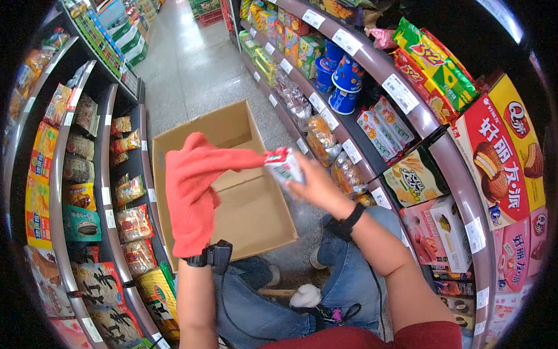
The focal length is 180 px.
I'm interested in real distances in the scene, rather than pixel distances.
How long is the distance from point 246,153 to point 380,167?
0.404 meters

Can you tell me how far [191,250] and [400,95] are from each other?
0.473 metres

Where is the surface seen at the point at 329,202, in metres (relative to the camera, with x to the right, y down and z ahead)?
(0.099, 0.055, 0.349)

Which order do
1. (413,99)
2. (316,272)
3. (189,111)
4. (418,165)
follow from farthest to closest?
1. (189,111)
2. (316,272)
3. (418,165)
4. (413,99)

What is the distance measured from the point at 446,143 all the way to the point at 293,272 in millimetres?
779

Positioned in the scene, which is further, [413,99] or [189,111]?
[189,111]

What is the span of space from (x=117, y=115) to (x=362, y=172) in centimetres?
148.4

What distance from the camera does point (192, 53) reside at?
1.276 m

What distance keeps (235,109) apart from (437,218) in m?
0.745

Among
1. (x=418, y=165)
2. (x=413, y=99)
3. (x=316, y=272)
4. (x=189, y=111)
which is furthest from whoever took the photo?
(x=189, y=111)

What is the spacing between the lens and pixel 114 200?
0.645 metres

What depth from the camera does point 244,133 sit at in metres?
0.748

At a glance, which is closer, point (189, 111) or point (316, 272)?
point (316, 272)

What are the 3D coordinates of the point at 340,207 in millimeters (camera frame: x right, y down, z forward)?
(121, 66, 342)

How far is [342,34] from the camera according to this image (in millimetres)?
307

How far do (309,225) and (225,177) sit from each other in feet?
1.586

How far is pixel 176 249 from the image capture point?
280mm

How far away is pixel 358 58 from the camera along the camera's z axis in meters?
0.304

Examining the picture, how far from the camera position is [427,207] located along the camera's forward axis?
0.337m

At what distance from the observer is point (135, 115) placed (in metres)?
0.938

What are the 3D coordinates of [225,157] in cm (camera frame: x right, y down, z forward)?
(-11.6, -3.7, 38.3)

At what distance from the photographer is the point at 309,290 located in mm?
452
